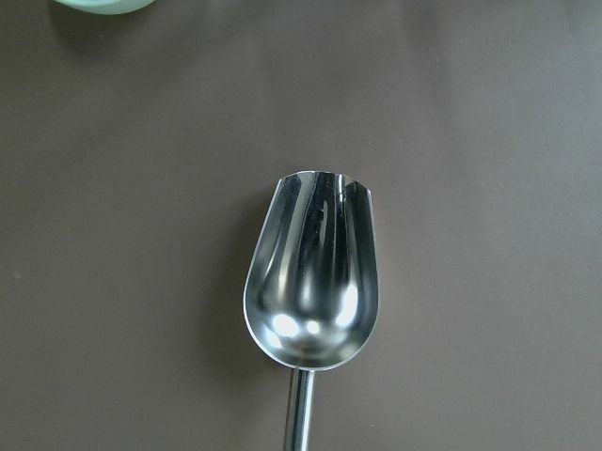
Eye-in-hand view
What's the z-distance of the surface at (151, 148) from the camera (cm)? about 35.5 centimeters
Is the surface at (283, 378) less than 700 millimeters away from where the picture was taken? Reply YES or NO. YES
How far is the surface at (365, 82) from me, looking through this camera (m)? about 0.342 meters
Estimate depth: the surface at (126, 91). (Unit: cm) about 35.4 centimeters
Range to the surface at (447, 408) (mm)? about 345 millimeters
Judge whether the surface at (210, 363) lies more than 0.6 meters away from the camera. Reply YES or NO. NO
